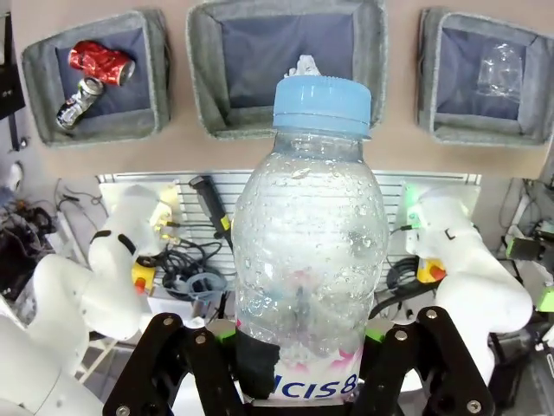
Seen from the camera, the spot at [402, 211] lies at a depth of 798 millimeters.
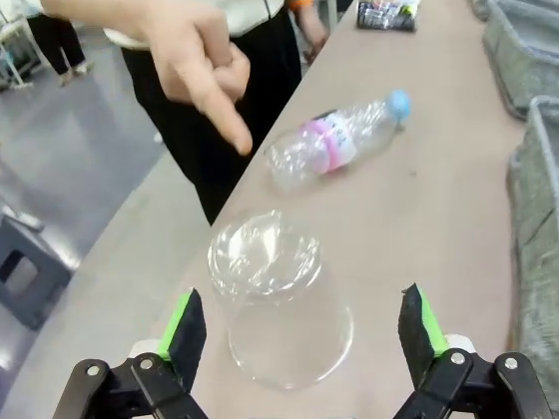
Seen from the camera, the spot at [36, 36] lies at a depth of 2477 millimeters.
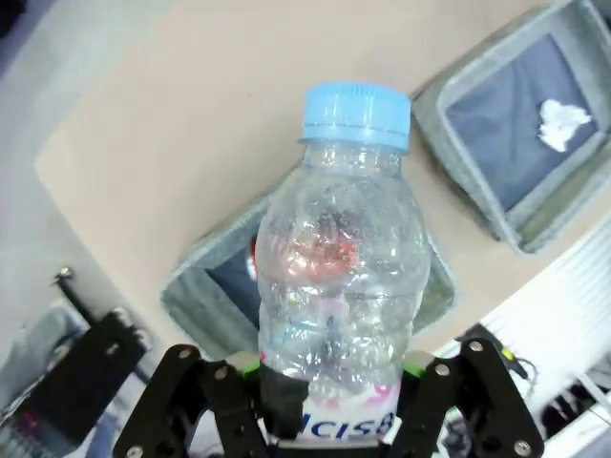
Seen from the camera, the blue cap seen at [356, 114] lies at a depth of 92 millimeters.
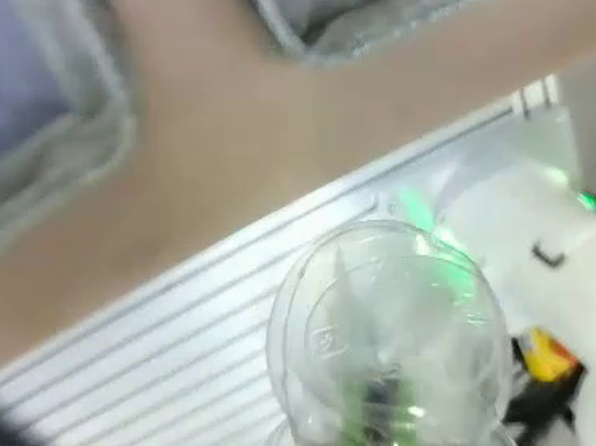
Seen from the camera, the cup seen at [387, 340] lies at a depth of 108 millimeters.
